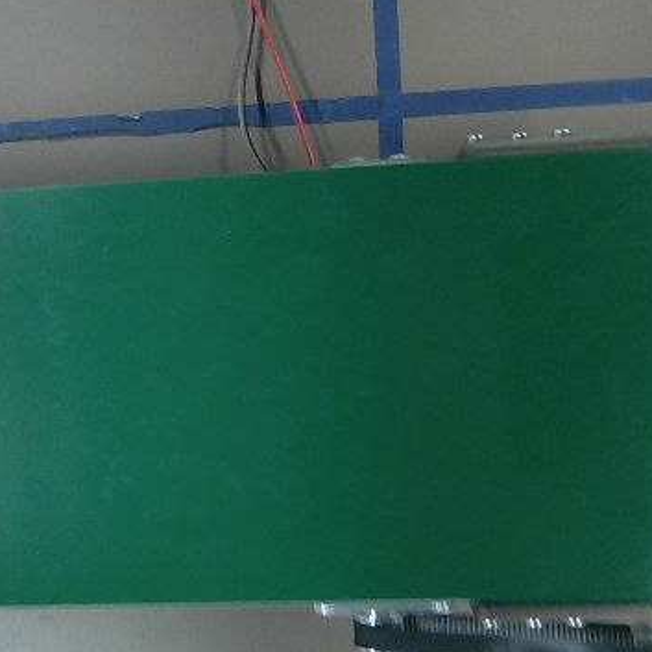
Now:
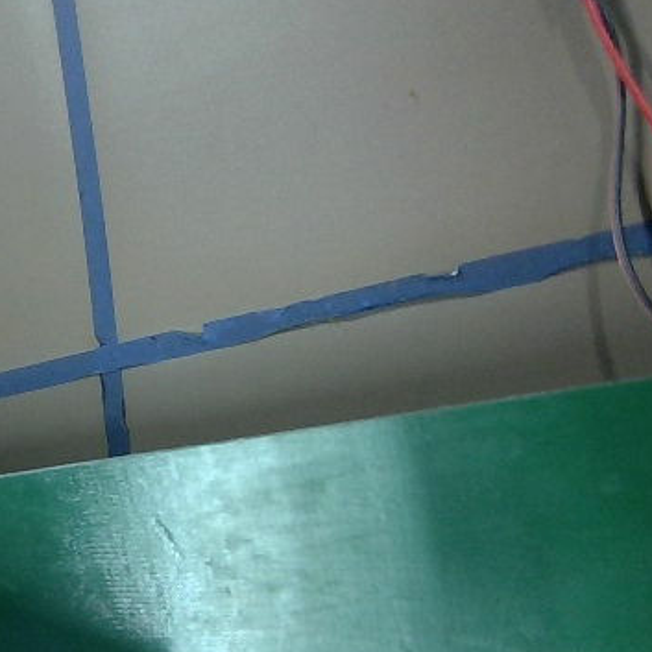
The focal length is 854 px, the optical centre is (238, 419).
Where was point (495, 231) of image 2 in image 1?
[167, 93]
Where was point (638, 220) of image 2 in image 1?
[254, 102]
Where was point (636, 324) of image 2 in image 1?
[246, 168]
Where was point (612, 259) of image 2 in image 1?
[236, 124]
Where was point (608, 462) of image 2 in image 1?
[217, 220]
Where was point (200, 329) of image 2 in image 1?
out of view
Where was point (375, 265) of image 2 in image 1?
[82, 102]
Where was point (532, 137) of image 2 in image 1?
[197, 34]
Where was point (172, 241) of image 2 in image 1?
out of view
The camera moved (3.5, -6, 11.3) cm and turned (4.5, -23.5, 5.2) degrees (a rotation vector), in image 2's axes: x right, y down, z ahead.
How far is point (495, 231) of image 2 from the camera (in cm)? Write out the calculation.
Same point in image 1: (167, 93)
Lens distortion: small
Corrected for the turn = (167, 93) rotated by (-4.5, 23.5, -5.2) degrees = (497, 147)
Parallax in y = 147 - 231 = -84 px
Pixels from centre = 147 - 419 = -272 px
Depth = (focal length * move down - pixels from centre * move ahead) / parallax = (854 * (-6) - (-272) * 11.3) / (-84) = (-5124 - (-3073.6)) / (-84) = -2050.4 / (-84) = 24.4 cm
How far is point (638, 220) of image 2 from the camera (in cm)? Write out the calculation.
Same point in image 1: (254, 102)
Lens distortion: small
Corrected for the turn = (254, 102) rotated by (-4.5, 23.5, -5.2) degrees = (593, 135)
Parallax in y = 135 - 220 = -85 px
Pixels from centre = 135 - 419 = -284 px
Depth = (focal length * move down - pixels from centre * move ahead) / parallax = (854 * (-6) - (-284) * 11.3) / (-85) = (-5124 - (-3209.2)) / (-85) = -1914.8 / (-85) = 22.5 cm
